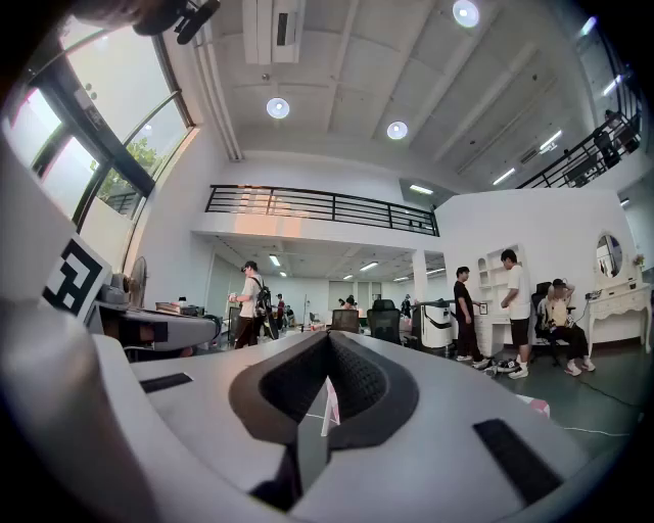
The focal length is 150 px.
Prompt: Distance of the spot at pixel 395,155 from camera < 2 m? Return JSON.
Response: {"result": false}

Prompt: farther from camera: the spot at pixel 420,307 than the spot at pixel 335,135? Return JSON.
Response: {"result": false}

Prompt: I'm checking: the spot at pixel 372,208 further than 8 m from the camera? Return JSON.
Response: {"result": false}

